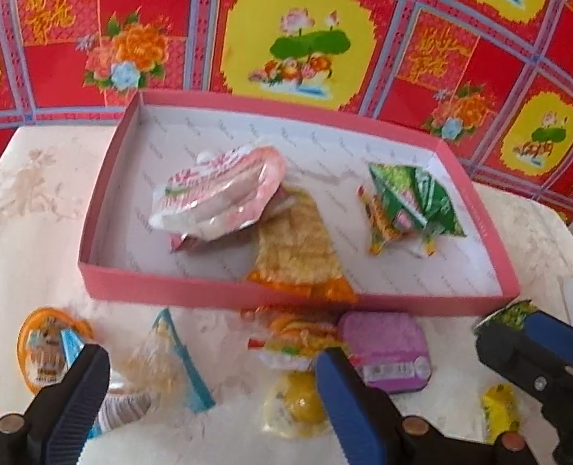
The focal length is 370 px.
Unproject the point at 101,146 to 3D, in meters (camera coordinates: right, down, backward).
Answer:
(-0.139, -0.069, -0.248)

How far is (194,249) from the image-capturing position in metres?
0.207

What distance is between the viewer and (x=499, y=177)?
1.244 feet

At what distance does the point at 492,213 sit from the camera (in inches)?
13.20

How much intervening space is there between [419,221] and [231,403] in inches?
5.61

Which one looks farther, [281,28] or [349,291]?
[281,28]

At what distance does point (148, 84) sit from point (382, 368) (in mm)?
254

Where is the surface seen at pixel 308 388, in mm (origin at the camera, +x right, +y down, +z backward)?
(12, 72, -159)

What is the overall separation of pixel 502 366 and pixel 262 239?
0.428 feet

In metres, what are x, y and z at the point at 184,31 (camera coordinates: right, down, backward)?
(-0.066, -0.146, -0.226)

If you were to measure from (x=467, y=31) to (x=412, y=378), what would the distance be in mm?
268

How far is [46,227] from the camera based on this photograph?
0.616ft

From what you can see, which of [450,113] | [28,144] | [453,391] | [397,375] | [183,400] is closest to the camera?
[183,400]

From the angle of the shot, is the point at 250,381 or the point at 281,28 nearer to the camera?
the point at 250,381

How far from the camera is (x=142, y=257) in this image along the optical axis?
0.637 ft

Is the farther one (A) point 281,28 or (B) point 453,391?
(A) point 281,28

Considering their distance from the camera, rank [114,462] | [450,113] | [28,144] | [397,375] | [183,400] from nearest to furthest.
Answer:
[114,462], [183,400], [397,375], [28,144], [450,113]

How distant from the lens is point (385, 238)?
229mm

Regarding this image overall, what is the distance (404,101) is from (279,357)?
248 millimetres

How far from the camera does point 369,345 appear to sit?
7.05 inches

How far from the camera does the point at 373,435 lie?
0.073m

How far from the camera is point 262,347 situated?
14.8 centimetres

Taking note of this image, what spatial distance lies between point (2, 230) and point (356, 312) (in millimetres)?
218
